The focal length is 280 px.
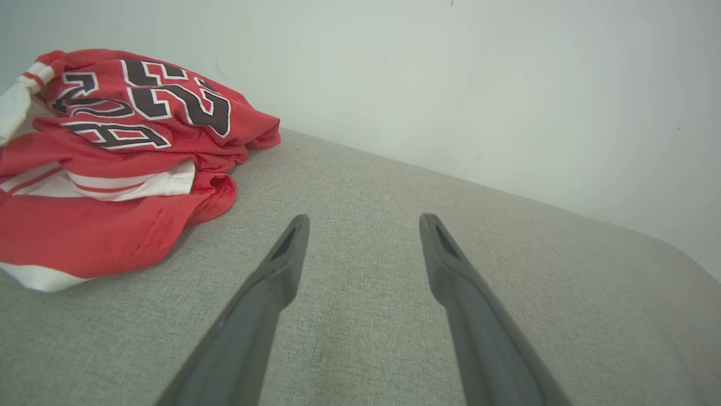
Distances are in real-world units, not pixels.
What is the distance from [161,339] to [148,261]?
0.057 metres

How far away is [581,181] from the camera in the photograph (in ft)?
2.079

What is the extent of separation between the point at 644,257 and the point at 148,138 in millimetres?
692

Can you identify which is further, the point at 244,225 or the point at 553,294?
the point at 553,294

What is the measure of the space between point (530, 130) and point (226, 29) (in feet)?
2.155

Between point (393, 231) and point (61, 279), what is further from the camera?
point (393, 231)

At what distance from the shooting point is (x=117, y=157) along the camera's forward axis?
21.1 cm

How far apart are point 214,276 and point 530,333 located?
0.273m

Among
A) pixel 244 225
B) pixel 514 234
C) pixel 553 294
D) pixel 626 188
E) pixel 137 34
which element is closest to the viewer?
pixel 244 225

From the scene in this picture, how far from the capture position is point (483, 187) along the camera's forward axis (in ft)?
1.535

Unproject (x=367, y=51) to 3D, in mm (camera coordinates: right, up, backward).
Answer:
(17, 316, -518)

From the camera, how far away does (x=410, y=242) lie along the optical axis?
0.944 feet

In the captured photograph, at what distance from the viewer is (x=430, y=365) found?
197 mm

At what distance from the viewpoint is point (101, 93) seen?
200 millimetres

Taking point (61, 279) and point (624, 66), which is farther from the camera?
point (624, 66)

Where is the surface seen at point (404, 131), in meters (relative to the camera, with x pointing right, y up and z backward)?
(0.102, 0.185, -0.599)

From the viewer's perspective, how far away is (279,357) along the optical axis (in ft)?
0.585

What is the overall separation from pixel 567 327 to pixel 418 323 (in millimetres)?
159

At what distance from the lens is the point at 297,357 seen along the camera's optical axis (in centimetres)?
18.1

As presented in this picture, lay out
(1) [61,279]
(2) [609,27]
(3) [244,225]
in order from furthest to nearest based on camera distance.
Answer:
(2) [609,27], (3) [244,225], (1) [61,279]

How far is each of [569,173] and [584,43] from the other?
277mm

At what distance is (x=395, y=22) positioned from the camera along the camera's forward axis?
1.605ft

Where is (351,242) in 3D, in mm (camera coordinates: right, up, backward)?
(-7, -27, -267)
